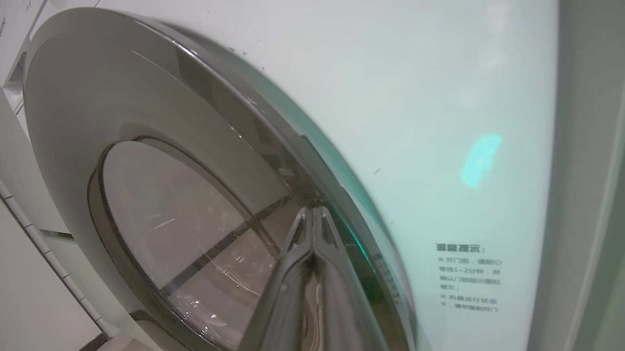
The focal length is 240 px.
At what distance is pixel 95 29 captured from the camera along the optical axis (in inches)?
4.72

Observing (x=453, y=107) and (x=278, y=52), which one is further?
(x=278, y=52)

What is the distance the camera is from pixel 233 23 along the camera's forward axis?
133 mm

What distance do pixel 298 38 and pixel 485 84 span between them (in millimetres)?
91

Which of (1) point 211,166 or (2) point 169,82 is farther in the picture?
(1) point 211,166

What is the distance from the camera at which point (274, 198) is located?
0.12 m

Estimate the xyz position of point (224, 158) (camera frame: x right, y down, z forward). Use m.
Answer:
(-0.048, -0.020, 0.130)

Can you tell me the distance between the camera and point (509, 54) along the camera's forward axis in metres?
0.09

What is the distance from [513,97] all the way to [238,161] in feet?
0.42

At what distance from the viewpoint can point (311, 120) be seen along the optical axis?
0.14 m

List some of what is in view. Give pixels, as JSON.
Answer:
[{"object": "door", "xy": [171, 161]}]

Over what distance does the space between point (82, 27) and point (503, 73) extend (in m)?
0.21

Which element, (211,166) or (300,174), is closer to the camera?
(300,174)

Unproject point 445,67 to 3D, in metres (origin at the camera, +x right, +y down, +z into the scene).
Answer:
(0.058, -0.056, 0.104)

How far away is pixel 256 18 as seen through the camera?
0.13m

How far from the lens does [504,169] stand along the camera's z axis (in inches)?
4.13

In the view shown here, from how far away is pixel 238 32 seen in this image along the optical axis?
134mm
